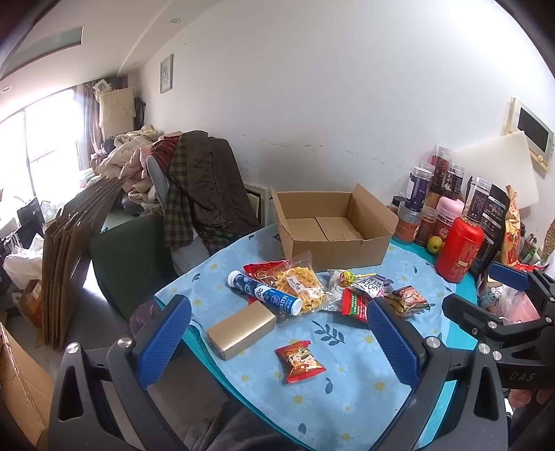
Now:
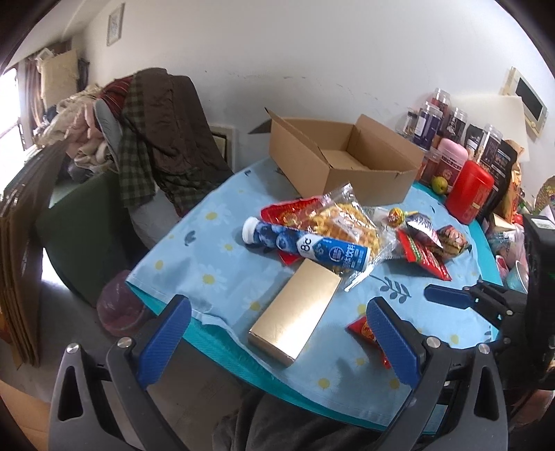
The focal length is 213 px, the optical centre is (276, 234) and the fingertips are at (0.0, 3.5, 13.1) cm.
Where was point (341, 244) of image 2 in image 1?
[280, 294]
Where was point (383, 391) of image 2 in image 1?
[285, 400]
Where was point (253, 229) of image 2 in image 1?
[233, 278]
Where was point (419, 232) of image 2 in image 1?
[363, 292]
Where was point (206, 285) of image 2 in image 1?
[195, 304]
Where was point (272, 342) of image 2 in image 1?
[215, 340]
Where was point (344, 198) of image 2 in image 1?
[301, 263]
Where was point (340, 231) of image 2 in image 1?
[289, 286]
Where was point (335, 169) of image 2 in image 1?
[297, 241]
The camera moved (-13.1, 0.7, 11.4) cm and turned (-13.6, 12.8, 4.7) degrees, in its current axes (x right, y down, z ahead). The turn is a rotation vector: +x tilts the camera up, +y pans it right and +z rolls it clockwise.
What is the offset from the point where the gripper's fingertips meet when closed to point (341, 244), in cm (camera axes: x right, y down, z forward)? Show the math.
Match in image 1: (280, 294)
Lens distortion: small
With the camera's turn undone = (280, 294) rotated by (13.6, -12.8, -4.7) degrees = (235, 244)
Shift in x = 235 - 341 = -106 px
Pixels from centre = 235 - 276 = -41 px
Depth = (focal length × move right - pixels from centre × move ahead) / shift = (213 × (-13.1) - (-41) × 11.4) / (-106) = (-2790.3 - (-467.4)) / (-106) = -2322.9 / (-106) = 21.9 cm
Right of the camera ≈ 6.9 cm
Down from the camera ≈ 1.1 cm
From the fingertips = (right, down, depth) - fingertips = (6.9, 1.1, 21.9) - (0.0, 3.5, 13.1) = (6.9, -2.4, 8.8) cm
Would closing now pinch that exact spot? no
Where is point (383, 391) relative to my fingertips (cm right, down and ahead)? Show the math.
Match in image 1: (285, 400)
Lens distortion: too large to triangulate
Depth by eye ≈ 14.7 cm
Right of the camera ≈ 10.4 cm
Down from the camera ≈ 15.3 cm
From the fingertips = (right, down, depth) - fingertips = (10.4, 15.3, 14.7) - (0.0, 3.5, 13.1) = (10.4, 11.8, 1.6) cm
Would closing now pinch that exact spot? no
